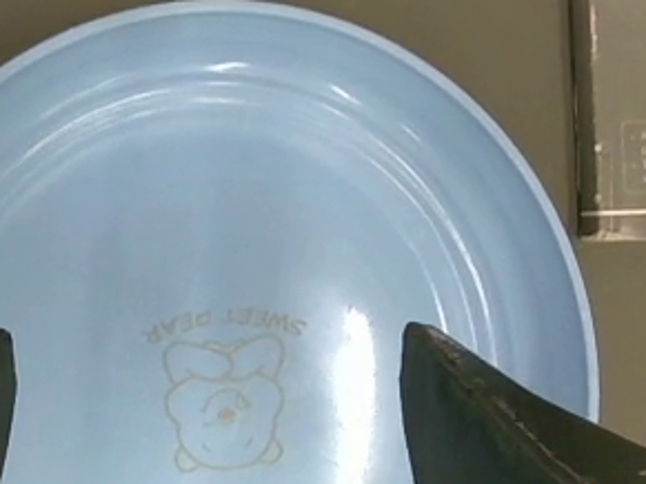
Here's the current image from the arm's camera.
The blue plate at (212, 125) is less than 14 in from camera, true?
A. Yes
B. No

A

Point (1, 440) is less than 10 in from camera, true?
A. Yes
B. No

A

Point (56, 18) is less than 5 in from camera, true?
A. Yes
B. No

B

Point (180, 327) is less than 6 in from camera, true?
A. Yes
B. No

B

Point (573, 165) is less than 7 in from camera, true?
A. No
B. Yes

A

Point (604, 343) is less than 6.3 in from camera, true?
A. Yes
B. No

B

